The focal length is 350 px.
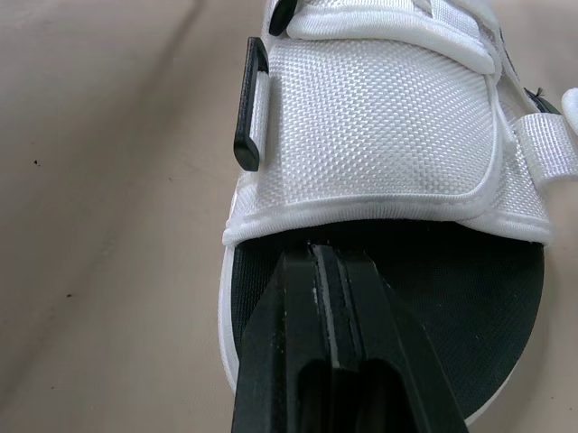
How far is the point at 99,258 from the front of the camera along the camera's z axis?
0.357ft

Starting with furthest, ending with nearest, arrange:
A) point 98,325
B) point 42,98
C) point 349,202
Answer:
point 42,98 > point 98,325 > point 349,202

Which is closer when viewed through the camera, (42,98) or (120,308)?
(120,308)

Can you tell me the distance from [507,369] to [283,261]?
0.206 feet

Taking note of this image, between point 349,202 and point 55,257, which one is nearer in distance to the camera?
point 349,202

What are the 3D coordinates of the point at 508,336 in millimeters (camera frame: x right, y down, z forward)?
(57, 31, 91)

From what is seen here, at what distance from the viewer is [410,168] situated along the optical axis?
79mm

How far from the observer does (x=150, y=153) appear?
134mm

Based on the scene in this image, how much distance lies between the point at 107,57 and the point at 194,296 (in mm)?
128

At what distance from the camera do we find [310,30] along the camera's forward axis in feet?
0.303

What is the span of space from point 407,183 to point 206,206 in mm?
72

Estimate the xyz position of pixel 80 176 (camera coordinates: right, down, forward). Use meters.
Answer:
(-0.075, -0.015, 0.125)

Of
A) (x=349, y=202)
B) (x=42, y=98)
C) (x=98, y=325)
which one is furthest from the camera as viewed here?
(x=42, y=98)

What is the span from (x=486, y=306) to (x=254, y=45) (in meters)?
0.089

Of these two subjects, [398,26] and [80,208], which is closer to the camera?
[398,26]

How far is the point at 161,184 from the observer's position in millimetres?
127

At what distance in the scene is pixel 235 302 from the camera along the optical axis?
0.091 m

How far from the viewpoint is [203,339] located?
0.324 feet

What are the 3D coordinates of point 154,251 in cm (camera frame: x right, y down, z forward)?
(-4.3, 1.0, 11.2)

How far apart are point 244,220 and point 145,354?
4.8cm

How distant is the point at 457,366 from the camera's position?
92 mm

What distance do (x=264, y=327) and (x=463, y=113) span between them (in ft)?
0.251

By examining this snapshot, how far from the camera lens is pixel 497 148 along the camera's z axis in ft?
0.312
